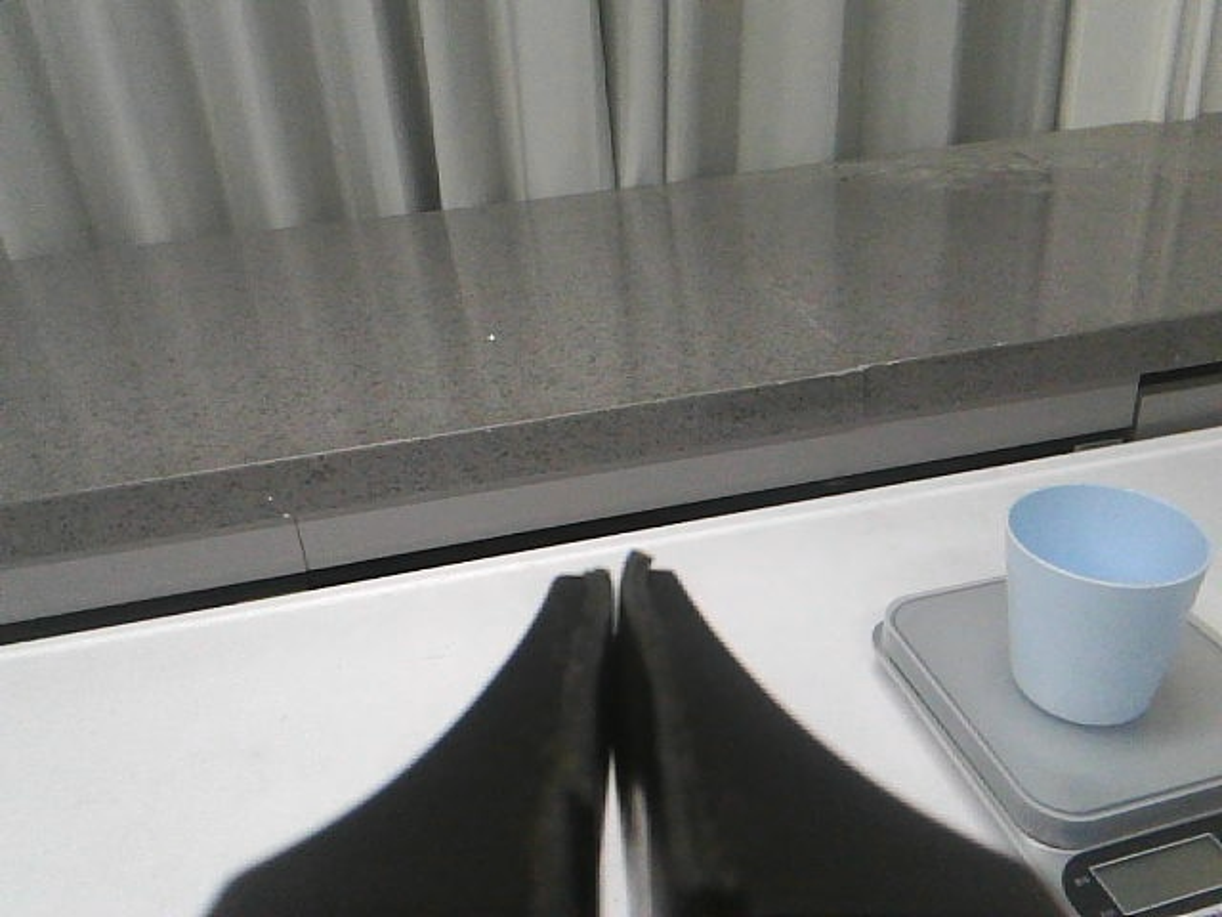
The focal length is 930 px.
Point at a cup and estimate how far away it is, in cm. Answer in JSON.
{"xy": [1104, 562], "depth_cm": 42.1}
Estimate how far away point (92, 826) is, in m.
0.447
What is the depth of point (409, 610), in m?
0.576
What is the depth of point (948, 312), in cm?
68.5
